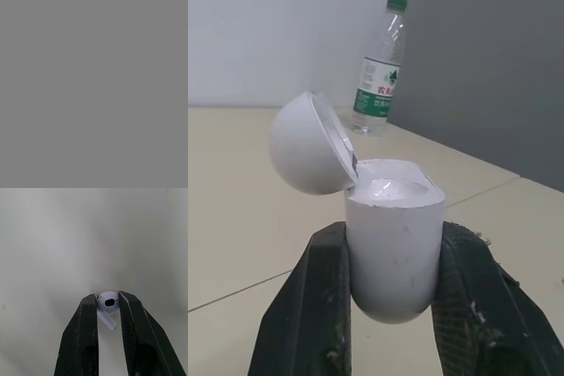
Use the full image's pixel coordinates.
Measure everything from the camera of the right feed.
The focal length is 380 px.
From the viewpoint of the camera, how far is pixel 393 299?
0.251 feet

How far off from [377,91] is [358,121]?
2.73 inches

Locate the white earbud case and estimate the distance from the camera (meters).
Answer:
[394, 246], 0.073 meters

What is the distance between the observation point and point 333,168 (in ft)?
0.252

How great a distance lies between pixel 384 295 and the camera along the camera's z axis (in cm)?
7.7

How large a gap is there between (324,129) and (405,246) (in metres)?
0.027

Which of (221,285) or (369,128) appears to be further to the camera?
(369,128)

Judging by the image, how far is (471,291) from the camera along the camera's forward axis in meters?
0.065

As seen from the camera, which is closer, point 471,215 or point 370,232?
point 370,232

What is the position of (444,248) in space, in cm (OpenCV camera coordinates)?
(1.4, 1.2, 7.9)

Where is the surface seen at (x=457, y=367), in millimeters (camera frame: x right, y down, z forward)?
(15, 32, 68)

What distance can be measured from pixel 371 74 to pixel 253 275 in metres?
0.503

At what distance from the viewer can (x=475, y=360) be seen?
2.45 inches

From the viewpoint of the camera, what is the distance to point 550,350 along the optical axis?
6.1cm

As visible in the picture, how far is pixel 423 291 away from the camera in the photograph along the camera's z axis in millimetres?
77

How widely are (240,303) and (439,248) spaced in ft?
0.605

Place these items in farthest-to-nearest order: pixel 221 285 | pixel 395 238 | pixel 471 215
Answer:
pixel 471 215 → pixel 221 285 → pixel 395 238

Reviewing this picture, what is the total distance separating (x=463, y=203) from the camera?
0.488 meters
